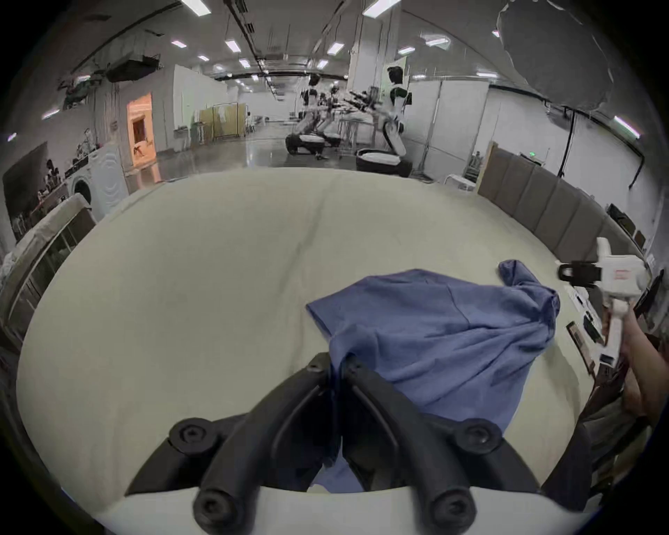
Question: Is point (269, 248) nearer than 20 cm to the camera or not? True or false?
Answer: False

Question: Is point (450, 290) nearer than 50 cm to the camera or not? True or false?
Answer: True

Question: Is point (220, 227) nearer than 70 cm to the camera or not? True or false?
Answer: True

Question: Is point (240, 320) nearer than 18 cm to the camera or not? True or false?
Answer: False

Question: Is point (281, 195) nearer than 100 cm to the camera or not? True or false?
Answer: True

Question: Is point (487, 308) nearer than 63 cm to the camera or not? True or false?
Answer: True

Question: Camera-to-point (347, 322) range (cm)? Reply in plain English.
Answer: The estimated depth of point (347, 322) from the camera is 23.9 cm.

